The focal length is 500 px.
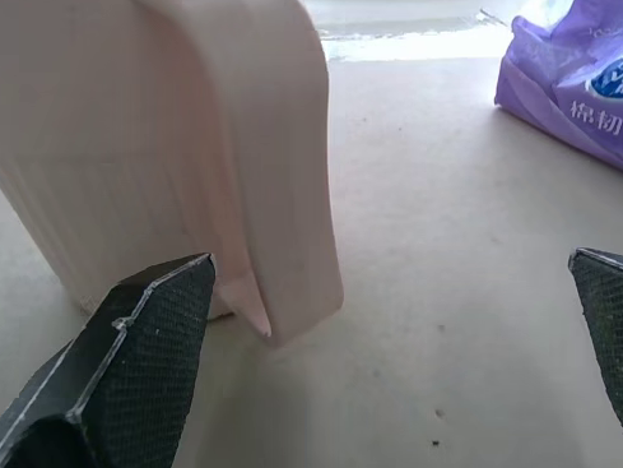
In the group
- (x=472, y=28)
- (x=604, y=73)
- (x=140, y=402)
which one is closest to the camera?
(x=140, y=402)

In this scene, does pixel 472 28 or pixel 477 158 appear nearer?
pixel 477 158

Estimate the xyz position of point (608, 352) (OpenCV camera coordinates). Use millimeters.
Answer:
(51, 21, 85)

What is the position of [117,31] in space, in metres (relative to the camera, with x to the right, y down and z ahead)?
(-0.031, -0.032, 0.080)

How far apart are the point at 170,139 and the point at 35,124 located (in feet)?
0.076

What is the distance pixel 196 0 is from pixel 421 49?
0.694 feet

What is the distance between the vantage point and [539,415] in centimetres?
10.6

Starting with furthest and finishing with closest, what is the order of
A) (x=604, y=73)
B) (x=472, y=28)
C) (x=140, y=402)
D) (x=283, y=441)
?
(x=472, y=28)
(x=604, y=73)
(x=283, y=441)
(x=140, y=402)

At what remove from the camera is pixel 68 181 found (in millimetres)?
99

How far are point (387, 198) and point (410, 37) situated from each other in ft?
0.481

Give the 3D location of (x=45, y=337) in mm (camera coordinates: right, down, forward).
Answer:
(-68, 26, 133)

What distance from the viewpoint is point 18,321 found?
137 mm

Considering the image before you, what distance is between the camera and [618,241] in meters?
0.149

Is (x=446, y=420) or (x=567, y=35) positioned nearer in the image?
(x=446, y=420)

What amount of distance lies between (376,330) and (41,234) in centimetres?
8.1

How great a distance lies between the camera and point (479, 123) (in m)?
0.206

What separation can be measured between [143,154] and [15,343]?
0.235ft

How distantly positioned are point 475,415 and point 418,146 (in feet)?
0.377

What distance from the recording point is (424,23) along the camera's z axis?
0.951 ft

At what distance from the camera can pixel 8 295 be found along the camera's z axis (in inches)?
5.70

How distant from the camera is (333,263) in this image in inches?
4.46

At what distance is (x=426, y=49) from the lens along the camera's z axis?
0.262 metres

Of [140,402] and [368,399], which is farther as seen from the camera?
[368,399]
